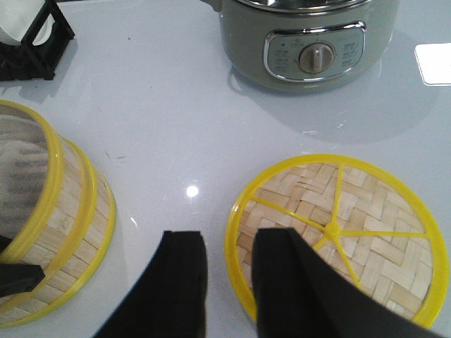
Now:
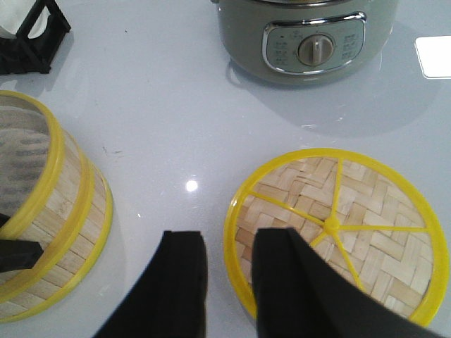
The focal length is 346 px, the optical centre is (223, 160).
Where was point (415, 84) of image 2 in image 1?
[414, 91]
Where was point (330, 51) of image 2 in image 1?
[331, 59]
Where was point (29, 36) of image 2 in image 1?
[34, 43]
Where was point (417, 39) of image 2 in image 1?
[417, 47]
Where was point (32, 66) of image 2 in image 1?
[36, 72]
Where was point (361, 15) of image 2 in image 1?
[361, 24]
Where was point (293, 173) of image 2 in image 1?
[294, 179]
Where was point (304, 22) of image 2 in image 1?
[304, 30]
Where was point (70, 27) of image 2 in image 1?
[73, 34]
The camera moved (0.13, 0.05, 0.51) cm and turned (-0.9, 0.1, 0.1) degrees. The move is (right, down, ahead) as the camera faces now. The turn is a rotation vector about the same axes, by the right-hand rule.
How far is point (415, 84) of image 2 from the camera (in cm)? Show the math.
Match in image 1: (414, 91)
Lens distortion: small
Corrected for the turn = (414, 91) rotated by (0.9, -0.1, -0.1) degrees = (414, 85)
Parallax in x = 414 - 415 = -1 px, too small to triangulate
Depth ≈ 47.2 cm
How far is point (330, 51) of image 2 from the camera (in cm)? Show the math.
Match in image 1: (331, 59)
Lens distortion: small
Corrected for the turn = (331, 59) rotated by (0.9, -0.1, -0.1) degrees = (331, 53)
Parallax in y = 53 - 51 = 2 px, too small to triangulate
Depth ≈ 41.1 cm
